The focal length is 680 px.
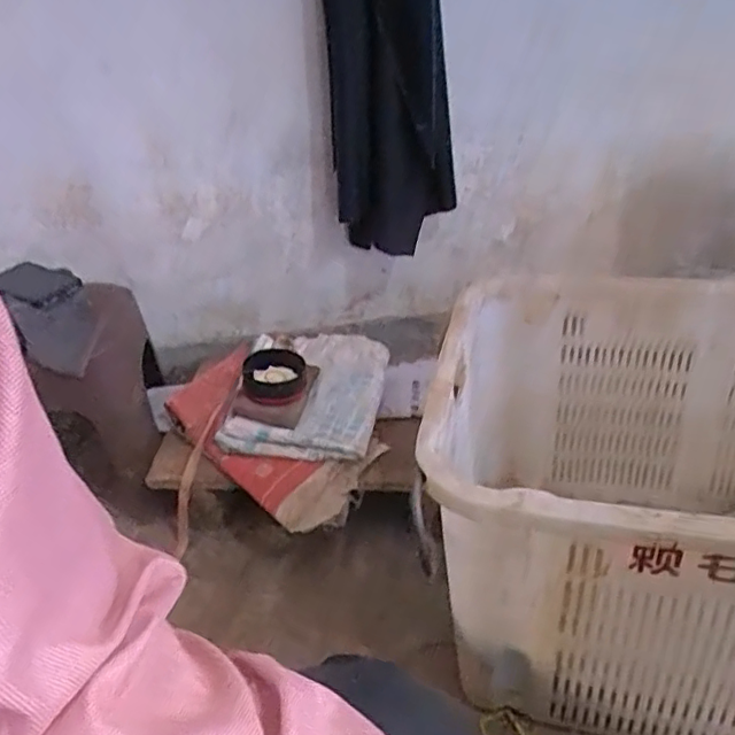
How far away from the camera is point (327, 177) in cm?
113.9

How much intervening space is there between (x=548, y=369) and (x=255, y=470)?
464 millimetres

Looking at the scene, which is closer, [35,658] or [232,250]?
[35,658]

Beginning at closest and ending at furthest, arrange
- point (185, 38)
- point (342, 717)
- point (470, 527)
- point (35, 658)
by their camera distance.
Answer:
point (35, 658), point (342, 717), point (470, 527), point (185, 38)

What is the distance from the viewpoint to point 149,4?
101.0 cm

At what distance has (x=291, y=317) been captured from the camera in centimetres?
127.4

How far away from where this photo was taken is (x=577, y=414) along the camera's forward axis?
106.8 cm

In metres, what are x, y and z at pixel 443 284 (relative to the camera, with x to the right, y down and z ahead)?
(0.150, -0.163, 1.327)

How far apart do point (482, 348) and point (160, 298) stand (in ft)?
1.98

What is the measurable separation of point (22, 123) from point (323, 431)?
2.249 feet

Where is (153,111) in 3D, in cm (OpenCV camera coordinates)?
(-34.5, -41.2, 109.1)

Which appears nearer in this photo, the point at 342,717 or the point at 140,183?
the point at 342,717

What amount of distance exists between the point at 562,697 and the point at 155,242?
3.050 feet

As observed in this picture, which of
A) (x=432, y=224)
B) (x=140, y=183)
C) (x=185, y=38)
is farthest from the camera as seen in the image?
(x=432, y=224)

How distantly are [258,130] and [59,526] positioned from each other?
95.7cm

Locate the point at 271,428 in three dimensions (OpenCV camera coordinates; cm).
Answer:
(-14.3, 9.1, 100.7)

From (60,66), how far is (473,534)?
0.95m

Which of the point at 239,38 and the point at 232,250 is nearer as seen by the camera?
the point at 239,38

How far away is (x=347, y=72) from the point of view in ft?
3.30

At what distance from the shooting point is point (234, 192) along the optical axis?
1153mm

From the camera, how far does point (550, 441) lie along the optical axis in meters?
1.10

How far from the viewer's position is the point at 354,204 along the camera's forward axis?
1.16m

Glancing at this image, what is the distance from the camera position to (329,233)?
1208mm
